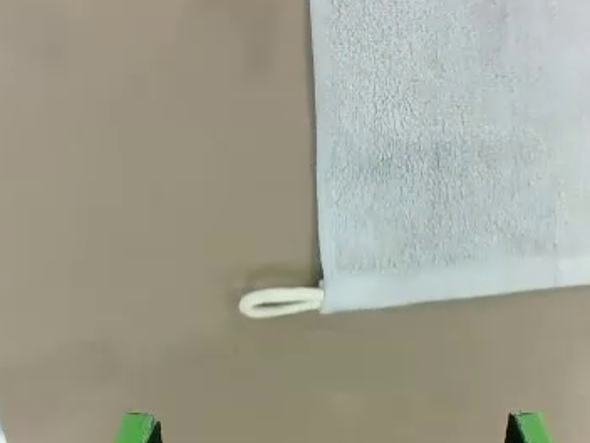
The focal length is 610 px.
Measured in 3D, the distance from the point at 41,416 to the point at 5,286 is 7 centimeters.
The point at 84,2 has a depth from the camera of 23 centimeters.
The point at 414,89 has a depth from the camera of 26 centimeters.
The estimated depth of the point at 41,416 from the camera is 27 centimeters.
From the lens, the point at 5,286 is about 25 centimeters away.
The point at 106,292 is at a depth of 26 centimeters.
